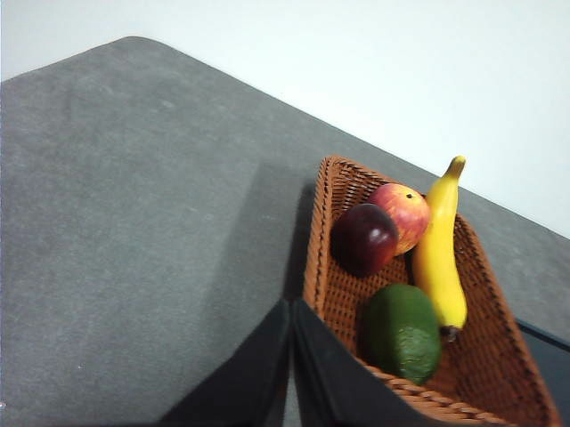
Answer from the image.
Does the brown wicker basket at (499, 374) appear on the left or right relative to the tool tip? Right.
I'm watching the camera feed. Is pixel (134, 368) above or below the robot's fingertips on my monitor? Below.
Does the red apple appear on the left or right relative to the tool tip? Right.
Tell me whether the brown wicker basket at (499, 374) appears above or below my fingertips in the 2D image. Below.
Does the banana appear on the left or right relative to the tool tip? Right.
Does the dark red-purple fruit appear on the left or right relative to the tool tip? Right.
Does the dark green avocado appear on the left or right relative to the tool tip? Right.
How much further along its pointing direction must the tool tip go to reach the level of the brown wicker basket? 15.3 cm.
